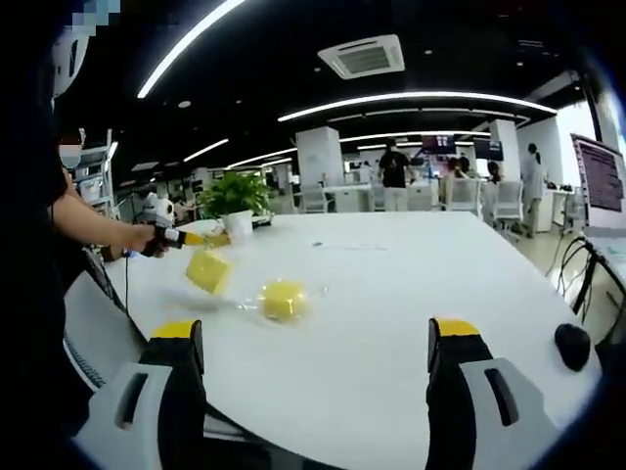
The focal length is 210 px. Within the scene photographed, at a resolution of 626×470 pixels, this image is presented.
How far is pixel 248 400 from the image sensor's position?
17.6 cm

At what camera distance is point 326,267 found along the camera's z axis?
537 mm

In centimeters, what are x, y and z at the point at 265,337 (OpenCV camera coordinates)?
(-7.9, 17.0, 29.6)

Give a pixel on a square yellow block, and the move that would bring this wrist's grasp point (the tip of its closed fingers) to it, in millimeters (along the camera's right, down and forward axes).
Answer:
(208,269), offset (-233, 25, 261)

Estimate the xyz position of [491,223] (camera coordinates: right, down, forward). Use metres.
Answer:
(2.467, -0.109, 2.102)

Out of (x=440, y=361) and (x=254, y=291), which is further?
(x=254, y=291)

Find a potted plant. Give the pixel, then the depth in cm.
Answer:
(235, 196), 87.6 cm

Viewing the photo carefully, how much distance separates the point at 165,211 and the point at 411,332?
1.816 ft

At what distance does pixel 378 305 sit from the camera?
34.4 cm

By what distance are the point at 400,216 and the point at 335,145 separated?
17.349 ft

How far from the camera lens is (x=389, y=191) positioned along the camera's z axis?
2776mm

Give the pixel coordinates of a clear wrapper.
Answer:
[284, 299]

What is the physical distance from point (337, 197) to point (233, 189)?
268.7 cm

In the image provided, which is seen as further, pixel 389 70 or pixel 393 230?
pixel 389 70

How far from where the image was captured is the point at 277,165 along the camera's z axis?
573.8 centimetres

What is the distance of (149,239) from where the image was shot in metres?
0.362

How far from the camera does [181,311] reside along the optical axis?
0.369 m

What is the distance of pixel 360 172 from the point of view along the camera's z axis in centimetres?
556.6

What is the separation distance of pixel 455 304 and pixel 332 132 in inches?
239.92

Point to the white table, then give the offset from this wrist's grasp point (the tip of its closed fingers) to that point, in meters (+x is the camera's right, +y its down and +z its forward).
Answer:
[411, 284], offset (0.191, 0.055, 0.263)

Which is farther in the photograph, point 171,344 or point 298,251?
point 298,251
